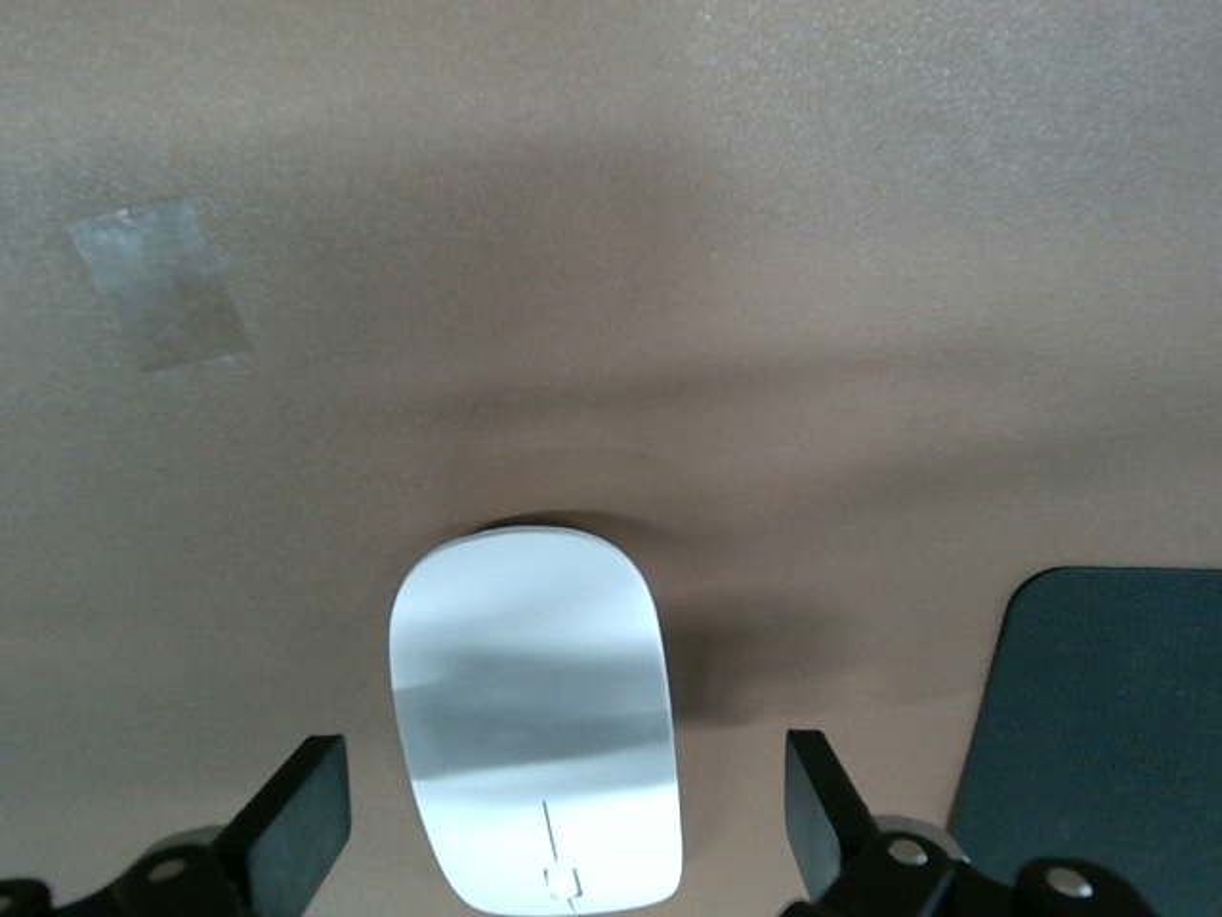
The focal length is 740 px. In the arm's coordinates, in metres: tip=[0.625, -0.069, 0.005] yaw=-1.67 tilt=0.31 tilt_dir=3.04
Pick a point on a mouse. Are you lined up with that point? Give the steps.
Mouse: at (527, 654)
Where the gripper would land: (570, 746)
Error right in the picture ≈ -0.008 m
Error up in the picture ≈ 0.023 m
Picture right, in the arm's axes = (cos(yaw), sin(yaw)) = (cos(-1.67), sin(-1.67)) = (-0.099, -0.995)
Picture up, in the arm's axes = (-sin(yaw), cos(yaw)) = (0.995, -0.099)
Move = error right × picture right + error up × picture up = -0.008 × (-0.099, -0.995) + 0.023 × (0.995, -0.099) = (0.024, 0.006) m
Goal = tip + move = (0.625, -0.069) + (0.024, 0.006) = (0.649, -0.063) m
Distance to move = √(0.024² + 0.006²) = 0.025 m
Lined up (within 0.02 m)? 0.025 ≥ 0.02, so no
